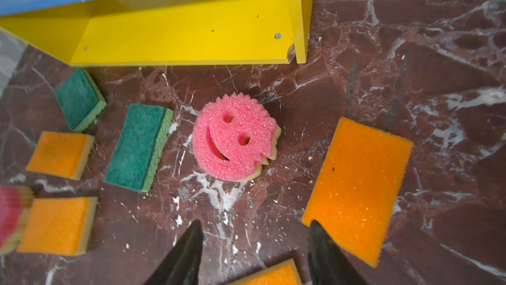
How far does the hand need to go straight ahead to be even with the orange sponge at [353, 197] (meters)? 0.076 m more.
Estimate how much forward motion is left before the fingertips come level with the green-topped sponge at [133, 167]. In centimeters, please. 15.8 cm.
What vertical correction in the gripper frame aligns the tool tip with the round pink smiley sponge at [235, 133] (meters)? For the arm to point straight at the round pink smiley sponge at [235, 133], its up/down shift in the tool frame is 0.033 m down.
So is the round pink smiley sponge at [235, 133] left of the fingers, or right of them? My answer: left.
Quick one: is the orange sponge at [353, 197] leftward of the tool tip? Nope
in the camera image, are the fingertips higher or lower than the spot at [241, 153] In the camera image, the fingertips appear lower than the spot at [241, 153].
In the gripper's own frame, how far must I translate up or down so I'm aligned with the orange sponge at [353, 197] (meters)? The up/down move of the end effector in its own frame that lines it up with the orange sponge at [353, 197] is 0.065 m down.
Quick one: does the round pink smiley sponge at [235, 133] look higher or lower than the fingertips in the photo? The round pink smiley sponge at [235, 133] is higher in the photo.
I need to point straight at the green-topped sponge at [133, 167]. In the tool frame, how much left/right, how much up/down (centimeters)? Aligning the claw with the green-topped sponge at [133, 167] in the gripper frame takes 16.6 cm left and 9.7 cm down.
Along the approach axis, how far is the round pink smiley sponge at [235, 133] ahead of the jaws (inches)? About 5.4 in, forward only.
